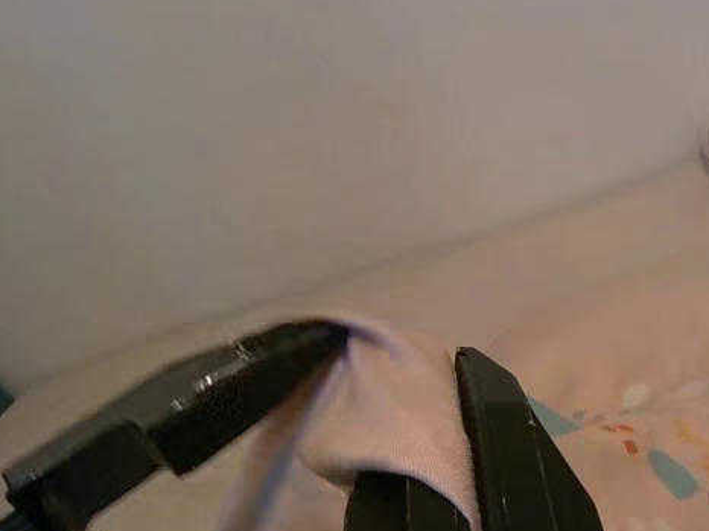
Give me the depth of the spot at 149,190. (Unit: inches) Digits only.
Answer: 37.0
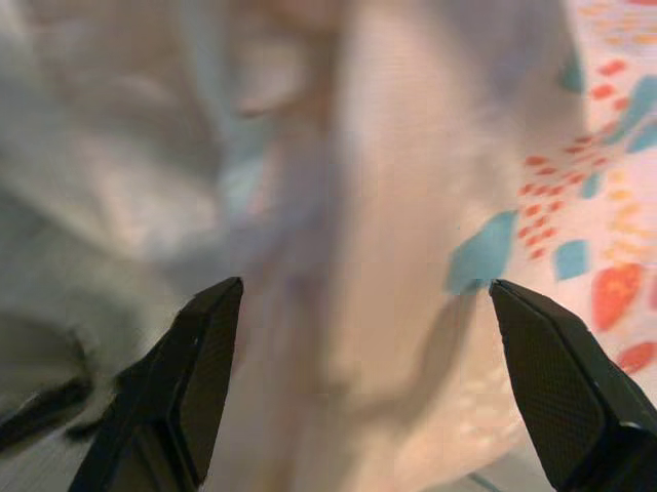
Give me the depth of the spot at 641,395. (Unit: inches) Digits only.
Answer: 2.8
